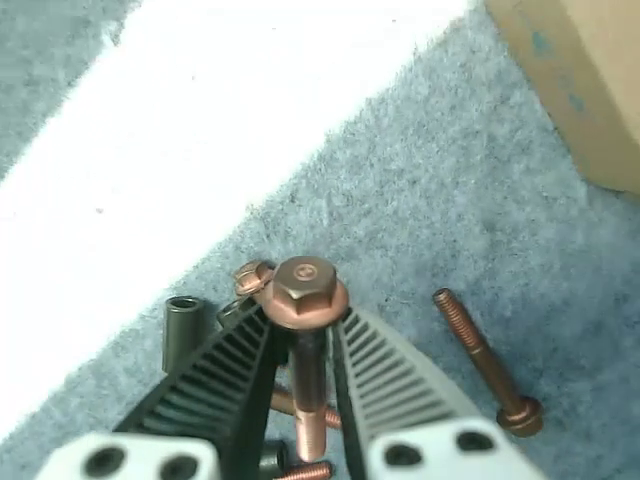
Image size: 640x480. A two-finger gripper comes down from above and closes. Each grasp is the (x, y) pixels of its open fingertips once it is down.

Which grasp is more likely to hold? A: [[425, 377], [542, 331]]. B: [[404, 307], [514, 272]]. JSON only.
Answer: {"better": "A", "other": "slips"}

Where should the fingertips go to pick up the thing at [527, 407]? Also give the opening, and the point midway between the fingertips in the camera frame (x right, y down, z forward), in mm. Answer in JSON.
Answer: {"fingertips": [[448, 372], [520, 342]], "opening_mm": 34, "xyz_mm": [74, 53, 204]}

